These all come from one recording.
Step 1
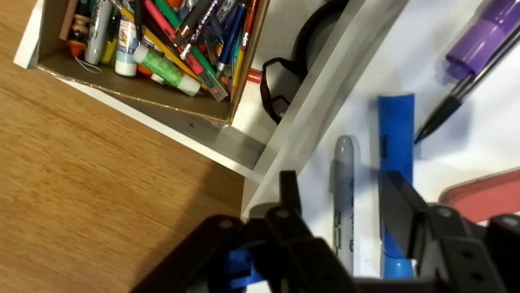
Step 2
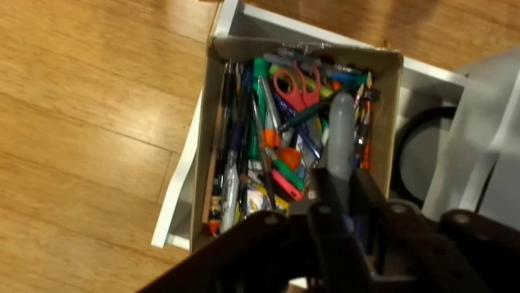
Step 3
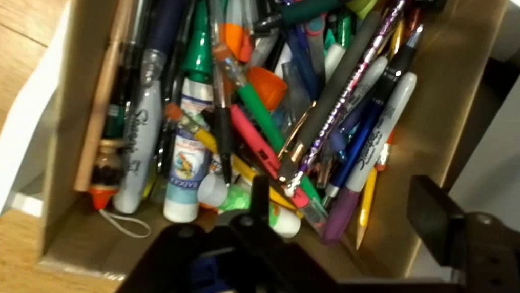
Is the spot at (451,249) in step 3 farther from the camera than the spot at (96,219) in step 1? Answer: No.
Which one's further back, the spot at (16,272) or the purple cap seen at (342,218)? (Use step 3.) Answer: The spot at (16,272).
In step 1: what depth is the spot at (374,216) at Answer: About 21.7 cm.
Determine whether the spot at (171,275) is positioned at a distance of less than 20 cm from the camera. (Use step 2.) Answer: Yes.
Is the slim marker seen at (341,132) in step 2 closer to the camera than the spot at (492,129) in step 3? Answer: Yes.
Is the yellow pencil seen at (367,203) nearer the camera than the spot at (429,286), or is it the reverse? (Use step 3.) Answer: The spot at (429,286).
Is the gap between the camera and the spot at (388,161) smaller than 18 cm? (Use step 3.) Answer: No.
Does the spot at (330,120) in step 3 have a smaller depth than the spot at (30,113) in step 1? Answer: Yes.
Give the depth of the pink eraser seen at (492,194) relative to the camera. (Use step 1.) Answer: About 20.7 cm.
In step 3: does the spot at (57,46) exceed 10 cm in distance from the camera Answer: Yes.
